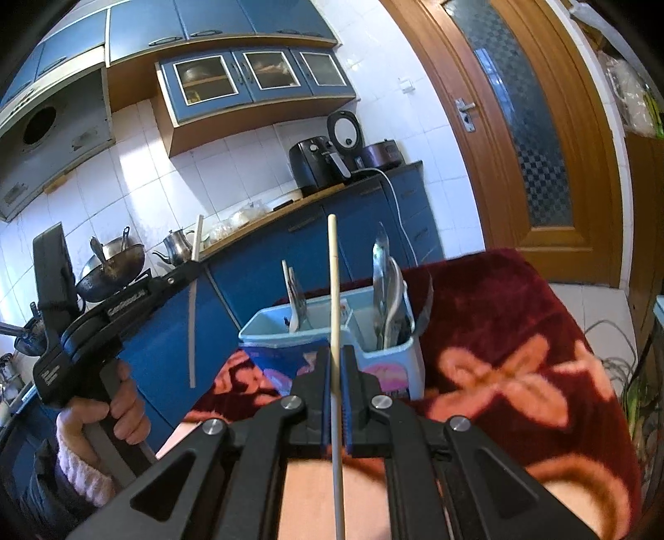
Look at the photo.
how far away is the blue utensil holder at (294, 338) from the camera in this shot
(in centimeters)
22.9 centimeters.

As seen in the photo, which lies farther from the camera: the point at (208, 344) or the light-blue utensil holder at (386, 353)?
The point at (208, 344).

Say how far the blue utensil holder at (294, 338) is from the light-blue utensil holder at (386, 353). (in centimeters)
8.4 centimeters.

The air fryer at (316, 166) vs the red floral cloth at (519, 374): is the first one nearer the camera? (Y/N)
N.

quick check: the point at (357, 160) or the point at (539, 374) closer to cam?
The point at (539, 374).

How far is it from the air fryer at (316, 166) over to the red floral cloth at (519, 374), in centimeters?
113.4 centimeters.

